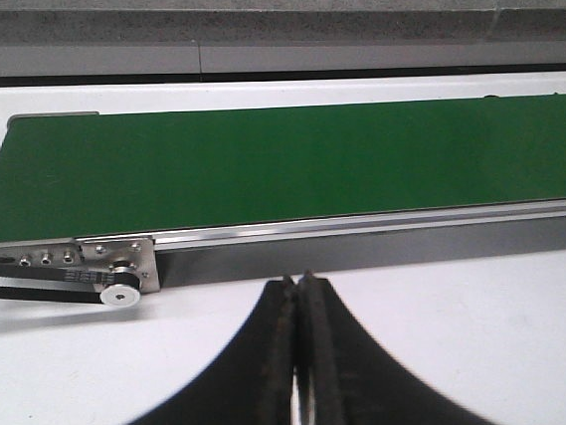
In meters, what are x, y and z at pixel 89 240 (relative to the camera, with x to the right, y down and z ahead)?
(-0.139, 0.020, 0.357)

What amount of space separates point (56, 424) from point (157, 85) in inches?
16.34

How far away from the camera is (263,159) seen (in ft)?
1.40

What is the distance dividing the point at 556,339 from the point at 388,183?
18.3 cm

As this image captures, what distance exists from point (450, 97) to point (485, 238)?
0.796 ft

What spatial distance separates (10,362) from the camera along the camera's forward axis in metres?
0.36

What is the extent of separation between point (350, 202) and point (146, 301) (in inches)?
7.26

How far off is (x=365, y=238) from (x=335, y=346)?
38.3 cm

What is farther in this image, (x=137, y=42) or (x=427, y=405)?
(x=137, y=42)

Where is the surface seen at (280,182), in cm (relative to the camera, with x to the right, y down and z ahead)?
(-0.2, -2.5, 40.7)

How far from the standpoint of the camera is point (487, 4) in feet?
2.00

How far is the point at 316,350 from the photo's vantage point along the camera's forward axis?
86mm

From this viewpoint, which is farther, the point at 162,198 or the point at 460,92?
the point at 460,92

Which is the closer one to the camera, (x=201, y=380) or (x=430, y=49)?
(x=201, y=380)

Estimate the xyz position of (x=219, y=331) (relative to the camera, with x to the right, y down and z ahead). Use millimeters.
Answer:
(-50, 94, 388)

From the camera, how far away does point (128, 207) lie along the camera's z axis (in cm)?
38.0

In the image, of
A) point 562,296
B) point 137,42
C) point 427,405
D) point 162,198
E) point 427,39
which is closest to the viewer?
point 427,405

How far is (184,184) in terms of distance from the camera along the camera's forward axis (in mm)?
400

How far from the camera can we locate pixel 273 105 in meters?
0.60

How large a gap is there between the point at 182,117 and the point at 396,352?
28.1 cm

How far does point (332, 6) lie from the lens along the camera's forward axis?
0.59 meters

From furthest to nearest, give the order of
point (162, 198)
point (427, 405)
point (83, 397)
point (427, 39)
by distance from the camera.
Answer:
point (427, 39)
point (162, 198)
point (83, 397)
point (427, 405)

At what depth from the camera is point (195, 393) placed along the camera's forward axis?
71mm
